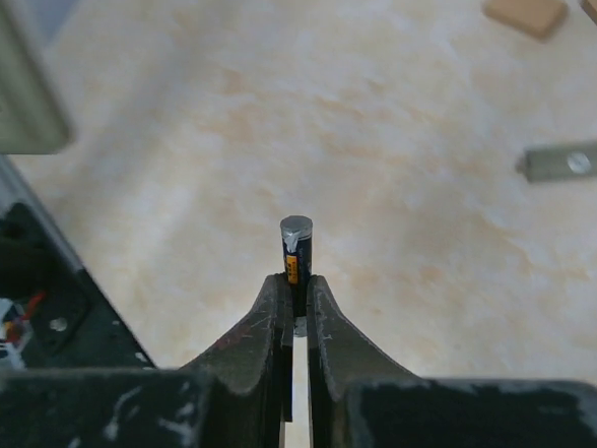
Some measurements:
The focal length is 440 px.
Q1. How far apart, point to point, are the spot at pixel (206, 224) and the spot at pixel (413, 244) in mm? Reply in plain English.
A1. 188 mm

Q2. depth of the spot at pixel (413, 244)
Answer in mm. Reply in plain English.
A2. Approximately 309 mm.

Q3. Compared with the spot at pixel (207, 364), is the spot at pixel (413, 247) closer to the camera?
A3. no

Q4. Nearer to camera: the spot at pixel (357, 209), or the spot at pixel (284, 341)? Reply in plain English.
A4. The spot at pixel (284, 341) sits closer.

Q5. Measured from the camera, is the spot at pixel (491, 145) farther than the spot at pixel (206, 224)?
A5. no

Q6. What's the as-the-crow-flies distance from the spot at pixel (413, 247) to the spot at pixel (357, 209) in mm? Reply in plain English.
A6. About 53 mm.

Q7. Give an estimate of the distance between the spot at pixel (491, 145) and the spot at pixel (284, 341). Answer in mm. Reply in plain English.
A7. Estimated: 261 mm.

